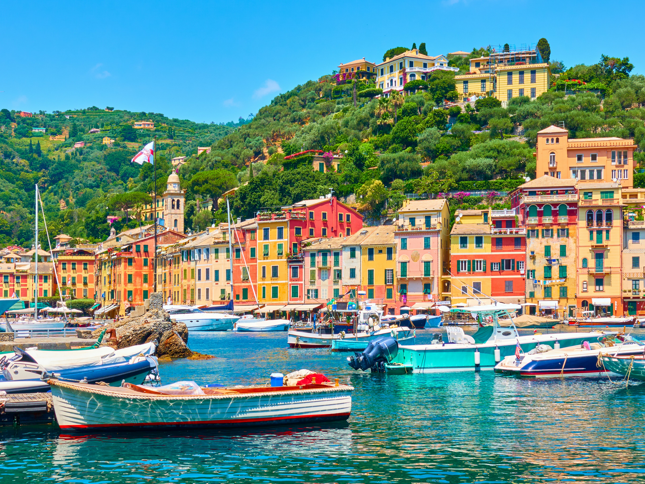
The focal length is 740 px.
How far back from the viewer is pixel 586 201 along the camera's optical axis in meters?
73.4

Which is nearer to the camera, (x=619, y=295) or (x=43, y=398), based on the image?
(x=43, y=398)

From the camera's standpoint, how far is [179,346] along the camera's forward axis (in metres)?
41.8

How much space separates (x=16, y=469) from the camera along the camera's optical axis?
16781mm

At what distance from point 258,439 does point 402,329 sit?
31.1 metres

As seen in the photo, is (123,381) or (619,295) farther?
(619,295)

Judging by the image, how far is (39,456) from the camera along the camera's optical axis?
1798 centimetres

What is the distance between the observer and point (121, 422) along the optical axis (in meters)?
20.1

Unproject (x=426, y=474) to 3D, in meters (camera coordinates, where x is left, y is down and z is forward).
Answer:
(-2.24, 5.03, 16.06)

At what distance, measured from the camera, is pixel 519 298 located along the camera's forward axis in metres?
73.7

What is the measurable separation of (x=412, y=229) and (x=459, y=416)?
5566 centimetres

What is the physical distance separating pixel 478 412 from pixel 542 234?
174 ft

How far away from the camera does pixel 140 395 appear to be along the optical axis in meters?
19.9

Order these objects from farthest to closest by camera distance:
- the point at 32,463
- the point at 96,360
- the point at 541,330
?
1. the point at 541,330
2. the point at 96,360
3. the point at 32,463

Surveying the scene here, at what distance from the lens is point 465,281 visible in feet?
247

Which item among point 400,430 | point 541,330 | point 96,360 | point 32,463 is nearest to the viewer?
point 32,463

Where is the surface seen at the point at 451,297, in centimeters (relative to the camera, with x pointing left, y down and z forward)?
(-1317, 566, 7603)

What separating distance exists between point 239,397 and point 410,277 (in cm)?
5842

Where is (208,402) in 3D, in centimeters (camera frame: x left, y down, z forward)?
(312, 438, 2023)

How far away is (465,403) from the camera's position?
85.0 ft

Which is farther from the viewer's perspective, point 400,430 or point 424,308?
point 424,308

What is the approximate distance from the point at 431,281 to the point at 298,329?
24.6 meters

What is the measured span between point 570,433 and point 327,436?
6695 mm
